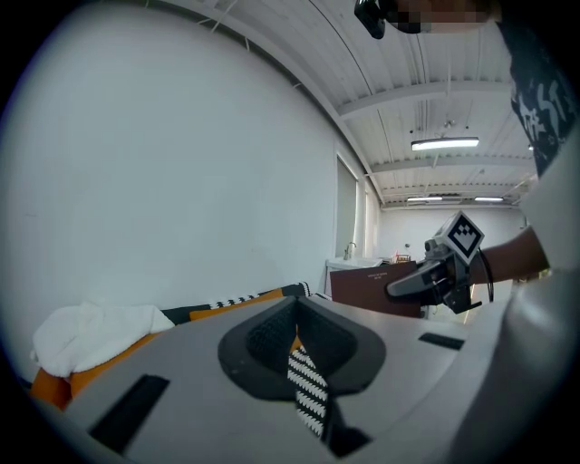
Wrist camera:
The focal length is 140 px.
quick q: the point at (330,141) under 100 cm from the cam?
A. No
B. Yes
A.
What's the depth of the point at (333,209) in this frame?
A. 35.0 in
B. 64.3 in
B.
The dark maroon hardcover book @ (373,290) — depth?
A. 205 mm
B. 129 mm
A.
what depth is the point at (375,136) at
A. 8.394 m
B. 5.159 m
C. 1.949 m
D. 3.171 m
C.
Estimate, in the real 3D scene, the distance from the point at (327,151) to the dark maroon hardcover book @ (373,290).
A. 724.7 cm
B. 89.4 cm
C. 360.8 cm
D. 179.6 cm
D.
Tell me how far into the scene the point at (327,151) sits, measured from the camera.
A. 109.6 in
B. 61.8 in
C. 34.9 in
B.
